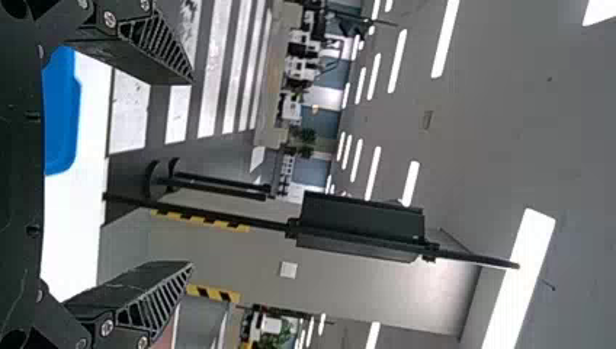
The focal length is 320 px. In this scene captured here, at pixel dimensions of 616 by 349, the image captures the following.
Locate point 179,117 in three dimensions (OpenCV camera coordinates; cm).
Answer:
(-111.0, -48.4, 269.7)

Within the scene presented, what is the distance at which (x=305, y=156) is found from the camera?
39.181 ft

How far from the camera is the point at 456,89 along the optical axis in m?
3.577

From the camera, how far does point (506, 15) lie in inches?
111.49

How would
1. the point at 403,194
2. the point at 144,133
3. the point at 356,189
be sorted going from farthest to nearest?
the point at 356,189 > the point at 403,194 > the point at 144,133

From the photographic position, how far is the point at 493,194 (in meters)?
2.538

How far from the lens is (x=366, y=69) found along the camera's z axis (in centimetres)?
956.9

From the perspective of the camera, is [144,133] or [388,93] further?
[388,93]

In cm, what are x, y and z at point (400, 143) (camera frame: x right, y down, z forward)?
(154.7, -50.6, 529.9)

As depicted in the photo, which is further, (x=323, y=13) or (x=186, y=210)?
(x=323, y=13)

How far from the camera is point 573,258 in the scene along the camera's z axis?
171.2 centimetres

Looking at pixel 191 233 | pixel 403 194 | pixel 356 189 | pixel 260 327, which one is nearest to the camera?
pixel 191 233

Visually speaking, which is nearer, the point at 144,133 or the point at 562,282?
the point at 562,282

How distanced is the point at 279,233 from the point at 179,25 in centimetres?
176.5

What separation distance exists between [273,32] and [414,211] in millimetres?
5733

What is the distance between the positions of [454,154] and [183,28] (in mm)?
2848

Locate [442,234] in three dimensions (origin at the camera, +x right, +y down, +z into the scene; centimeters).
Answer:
(132.9, 61.2, 311.0)

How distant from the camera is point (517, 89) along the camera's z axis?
8.110ft

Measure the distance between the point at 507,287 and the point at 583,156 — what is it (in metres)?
0.986

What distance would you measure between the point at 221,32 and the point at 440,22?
10.279 feet

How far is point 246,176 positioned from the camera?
6276 millimetres

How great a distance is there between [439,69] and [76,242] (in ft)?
14.695

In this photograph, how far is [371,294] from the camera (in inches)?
99.66
